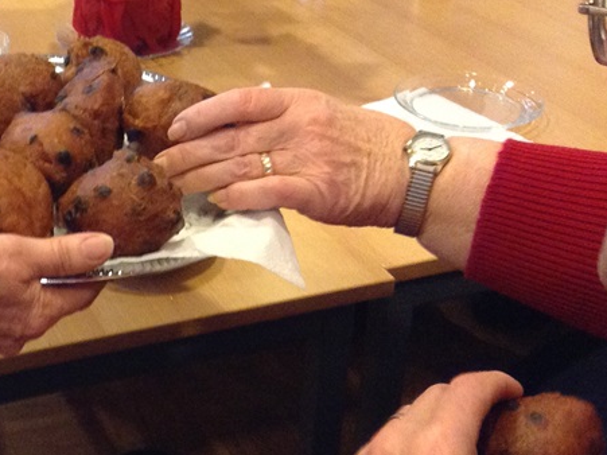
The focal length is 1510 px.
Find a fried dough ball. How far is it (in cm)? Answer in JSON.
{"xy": [125, 203], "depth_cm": 94.4}
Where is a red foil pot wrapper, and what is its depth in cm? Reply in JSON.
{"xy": [128, 6], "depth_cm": 139.7}
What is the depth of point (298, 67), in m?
1.393
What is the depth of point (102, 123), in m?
1.044
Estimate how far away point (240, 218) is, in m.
0.998
